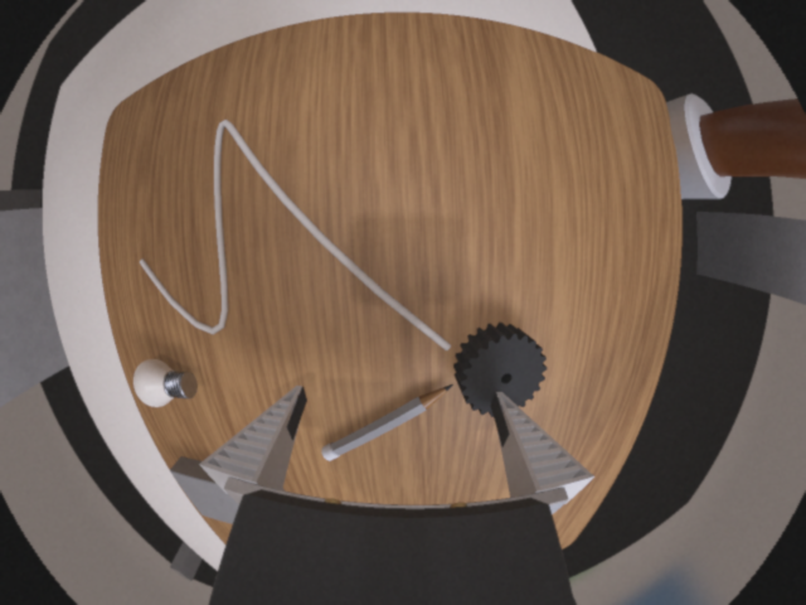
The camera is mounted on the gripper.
Q1. Before grasping the pencil, what lateral and vertical alignment move is needed?
A1. 9 millimetres to the left and 25 millimetres down

Q2. Does the hand have to go higher or lower in its camera image to point at the gear?
A2. Up

Q3. How far in front of the end effector tip, along its axis, is the gear?
A3. 7 millimetres

Q4. How much more forward travel do the fingers need to be level with the point at (372, 316)?
A4. 27 millimetres

Q5. fingertips—the point at (258, 126) distance?
A5. 154 millimetres

Q6. In gripper-forward terms, how far away is the point at (378, 252) from the tips?
A6. 34 millimetres

Q7. Determine whether the gripper is lined up with the point at (378, 252) to a tolerance of 30 millimetres.
A7. Nope

